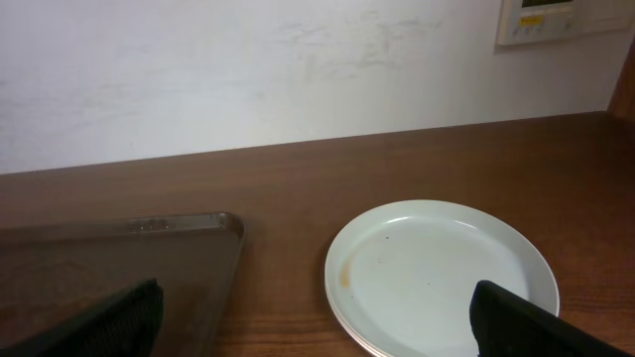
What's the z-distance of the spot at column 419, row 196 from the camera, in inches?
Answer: Around 16.8 in.
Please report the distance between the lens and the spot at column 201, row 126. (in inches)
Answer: It's roughly 23.8 in from the lens.
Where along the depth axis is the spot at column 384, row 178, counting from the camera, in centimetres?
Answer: Roughly 47.9 cm.
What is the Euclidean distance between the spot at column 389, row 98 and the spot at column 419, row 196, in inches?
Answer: Around 9.3 in, point to point.
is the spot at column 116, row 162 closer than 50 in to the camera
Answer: Yep
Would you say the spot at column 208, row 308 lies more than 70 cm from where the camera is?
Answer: Nope
